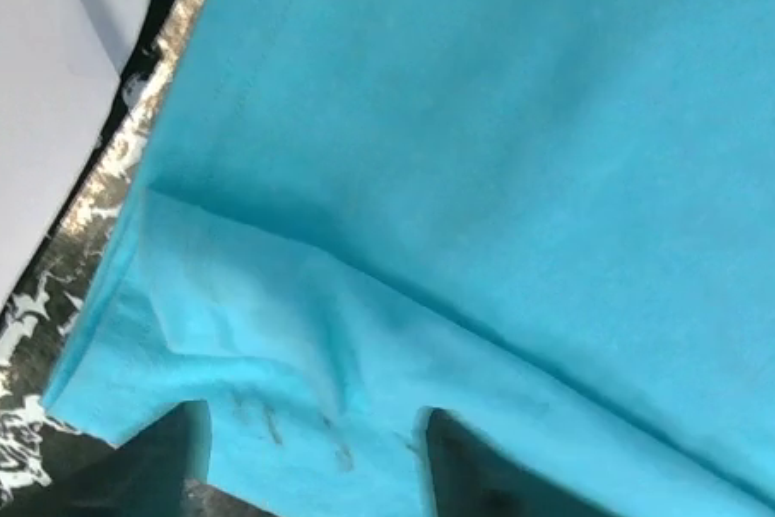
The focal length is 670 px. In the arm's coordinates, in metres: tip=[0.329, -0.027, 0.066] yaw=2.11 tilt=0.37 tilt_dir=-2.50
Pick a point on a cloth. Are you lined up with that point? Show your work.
Cloth: pixel (524, 178)
Spot straight below the gripper: (318, 343)
Gap right in the image ≈ 0.053 m
Gap up in the image ≈ 0.043 m
Image right, in the arm's axes = (cos(yaw), sin(yaw)) = (cos(2.11), sin(2.11)) = (-0.513, 0.858)
Image up, in the arm's axes = (-sin(yaw), cos(yaw)) = (-0.858, -0.513)
Move = gap right · image right + gap up · image up = 0.053 · (-0.513, 0.858) + 0.043 · (-0.858, -0.513) = (-0.064, 0.023) m
Target = tip + move = (0.329, -0.027) + (-0.064, 0.023) = (0.265, -0.004) m
Distance to move = √((-0.064)² + 0.023²) = 0.068 m
Lined up (within 0.02 m)? 0.068 ≥ 0.02, so no
